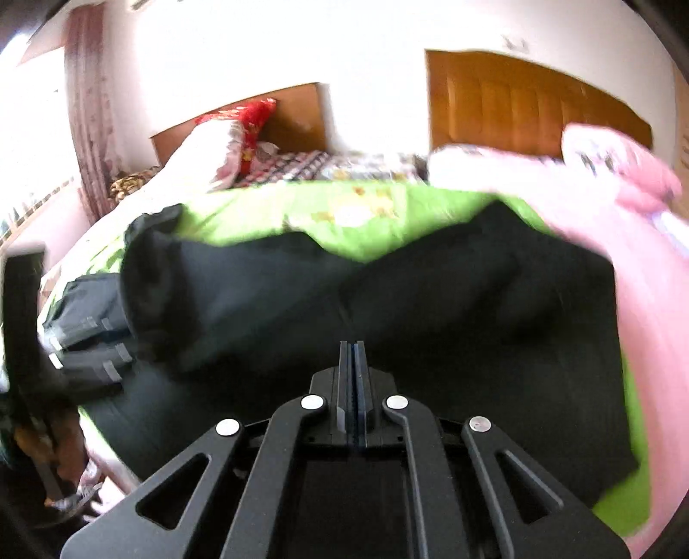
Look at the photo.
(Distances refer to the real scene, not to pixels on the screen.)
1. The point at 290,368 and the point at 376,65: distance?
1591 millimeters.
2. The point at 463,207 and the point at 357,133: distance?
1282 millimeters.
3. The point at 367,72 and the point at 389,159: distance?
568 millimeters.
4. How far away does the point at 271,68 sit from the point where this was shot?
1173 millimeters.
5. Say whether the point at 389,159 is located less than 700 millimeters from the camera that shot this.
Nope.
6. Depth estimate for the point at 367,72, please.
1139 millimeters.
7. Need the closer of the point at 357,133 and the point at 376,65 to the camera.
The point at 376,65.
